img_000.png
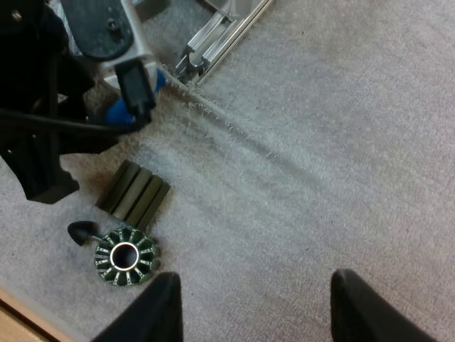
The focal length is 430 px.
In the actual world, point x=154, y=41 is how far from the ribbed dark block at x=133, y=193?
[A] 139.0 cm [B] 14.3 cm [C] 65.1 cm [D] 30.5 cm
B
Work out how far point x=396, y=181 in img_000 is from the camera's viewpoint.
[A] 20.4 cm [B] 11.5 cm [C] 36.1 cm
C
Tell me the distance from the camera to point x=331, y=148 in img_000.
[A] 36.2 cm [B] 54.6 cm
A
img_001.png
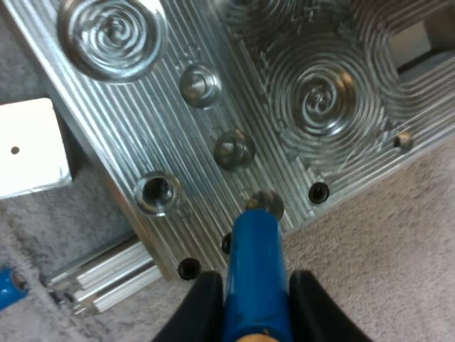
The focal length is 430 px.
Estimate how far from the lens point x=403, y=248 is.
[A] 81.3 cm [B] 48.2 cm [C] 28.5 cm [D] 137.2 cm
C
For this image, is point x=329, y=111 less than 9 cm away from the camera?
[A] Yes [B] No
B
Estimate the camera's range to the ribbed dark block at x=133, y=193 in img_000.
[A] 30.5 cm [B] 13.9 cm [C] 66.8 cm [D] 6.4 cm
A
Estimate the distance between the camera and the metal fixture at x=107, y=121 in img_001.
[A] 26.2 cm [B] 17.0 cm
B
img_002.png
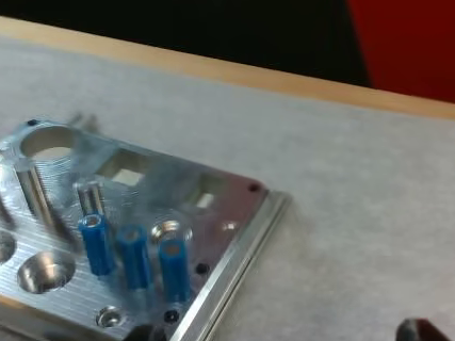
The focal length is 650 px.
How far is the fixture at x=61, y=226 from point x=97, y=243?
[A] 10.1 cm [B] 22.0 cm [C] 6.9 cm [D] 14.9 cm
C
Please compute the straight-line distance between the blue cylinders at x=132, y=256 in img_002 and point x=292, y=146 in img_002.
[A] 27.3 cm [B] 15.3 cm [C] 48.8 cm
A
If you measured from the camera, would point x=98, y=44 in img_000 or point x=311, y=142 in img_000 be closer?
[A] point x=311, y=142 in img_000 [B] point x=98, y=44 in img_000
B
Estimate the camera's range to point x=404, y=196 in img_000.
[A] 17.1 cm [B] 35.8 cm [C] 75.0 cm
B
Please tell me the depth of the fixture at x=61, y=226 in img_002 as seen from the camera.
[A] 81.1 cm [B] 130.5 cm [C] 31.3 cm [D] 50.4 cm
D
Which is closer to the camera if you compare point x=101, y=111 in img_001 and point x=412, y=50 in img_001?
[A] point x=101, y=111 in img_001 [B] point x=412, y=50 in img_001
A
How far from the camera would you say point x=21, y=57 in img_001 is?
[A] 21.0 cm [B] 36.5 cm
A
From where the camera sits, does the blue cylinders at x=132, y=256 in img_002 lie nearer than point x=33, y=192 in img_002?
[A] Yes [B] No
A
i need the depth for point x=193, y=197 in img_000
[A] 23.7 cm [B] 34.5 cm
B
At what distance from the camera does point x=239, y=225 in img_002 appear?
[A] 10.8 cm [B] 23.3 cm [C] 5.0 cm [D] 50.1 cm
D
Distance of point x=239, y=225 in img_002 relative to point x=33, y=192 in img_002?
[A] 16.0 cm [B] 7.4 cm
A
